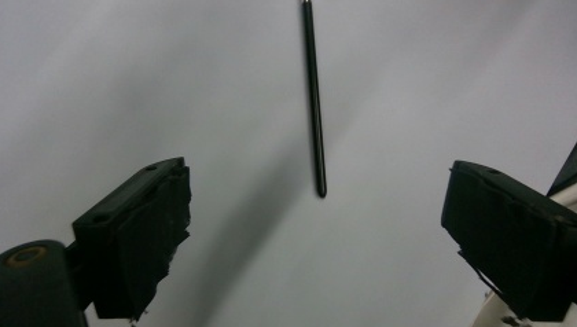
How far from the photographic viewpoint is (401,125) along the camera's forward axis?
186 mm

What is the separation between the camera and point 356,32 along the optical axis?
18.2cm

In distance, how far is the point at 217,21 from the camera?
170mm

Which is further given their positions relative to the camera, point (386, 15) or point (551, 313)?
point (386, 15)

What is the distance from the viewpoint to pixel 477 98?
0.637 feet

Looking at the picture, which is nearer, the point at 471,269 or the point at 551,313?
the point at 551,313

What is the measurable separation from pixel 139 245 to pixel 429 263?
178 millimetres

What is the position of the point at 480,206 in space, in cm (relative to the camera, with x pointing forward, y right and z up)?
(7.9, 5.1, -1.2)

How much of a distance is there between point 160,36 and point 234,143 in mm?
72

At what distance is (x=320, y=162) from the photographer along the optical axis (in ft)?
0.582

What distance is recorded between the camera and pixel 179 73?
16.7cm

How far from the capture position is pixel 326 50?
180 millimetres

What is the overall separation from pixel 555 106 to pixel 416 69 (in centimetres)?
10.5

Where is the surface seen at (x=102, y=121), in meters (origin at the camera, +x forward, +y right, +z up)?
(0.161, -0.101, 0.023)

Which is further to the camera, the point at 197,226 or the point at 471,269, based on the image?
the point at 471,269

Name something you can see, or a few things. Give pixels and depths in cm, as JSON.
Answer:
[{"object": "wand", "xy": [313, 102], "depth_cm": 17.7}]

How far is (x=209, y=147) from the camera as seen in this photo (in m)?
0.169

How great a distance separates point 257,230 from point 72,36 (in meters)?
0.146
